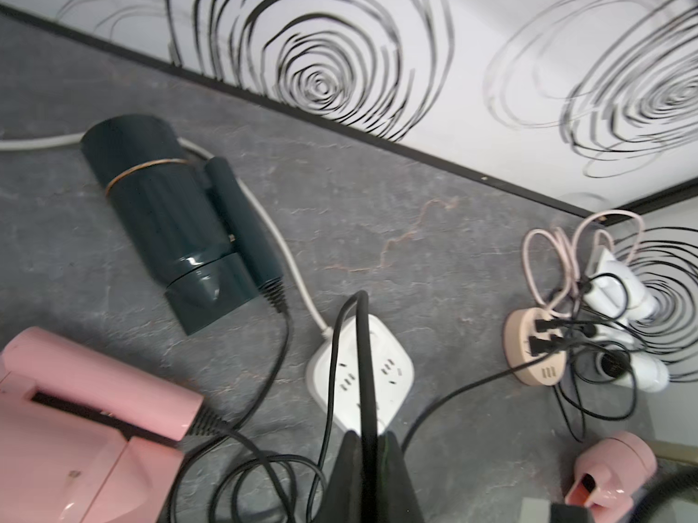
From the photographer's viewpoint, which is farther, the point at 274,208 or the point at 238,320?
the point at 274,208

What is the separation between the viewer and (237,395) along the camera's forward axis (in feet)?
0.942

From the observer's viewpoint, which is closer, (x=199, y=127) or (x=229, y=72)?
(x=199, y=127)

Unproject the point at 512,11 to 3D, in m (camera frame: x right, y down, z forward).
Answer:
(0.174, -0.249, 0.321)

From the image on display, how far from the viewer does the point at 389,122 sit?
46.0cm

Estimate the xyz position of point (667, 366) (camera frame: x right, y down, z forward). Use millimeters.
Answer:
(687, 211, 615)

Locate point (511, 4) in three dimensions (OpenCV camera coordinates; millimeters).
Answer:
(170, -250, 315)

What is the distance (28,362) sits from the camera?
213 mm

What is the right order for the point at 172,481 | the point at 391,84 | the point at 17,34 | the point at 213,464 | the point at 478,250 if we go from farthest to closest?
1. the point at 478,250
2. the point at 391,84
3. the point at 17,34
4. the point at 213,464
5. the point at 172,481

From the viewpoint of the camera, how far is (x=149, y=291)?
27.9cm

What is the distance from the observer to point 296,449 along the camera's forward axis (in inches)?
11.63

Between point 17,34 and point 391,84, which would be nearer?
point 17,34

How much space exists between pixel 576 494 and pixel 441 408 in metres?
0.256

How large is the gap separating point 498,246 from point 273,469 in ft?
1.437

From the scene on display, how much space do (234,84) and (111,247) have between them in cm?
23.1

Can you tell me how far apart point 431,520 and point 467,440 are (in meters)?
0.095

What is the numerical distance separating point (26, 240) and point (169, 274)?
0.112m

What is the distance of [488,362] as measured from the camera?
43.0 cm

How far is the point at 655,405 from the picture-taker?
0.626 m

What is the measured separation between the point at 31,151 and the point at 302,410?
0.307 meters

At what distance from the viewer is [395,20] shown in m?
0.332

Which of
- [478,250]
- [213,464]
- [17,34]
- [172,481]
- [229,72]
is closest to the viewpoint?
[172,481]

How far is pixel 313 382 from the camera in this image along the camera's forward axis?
0.969 feet
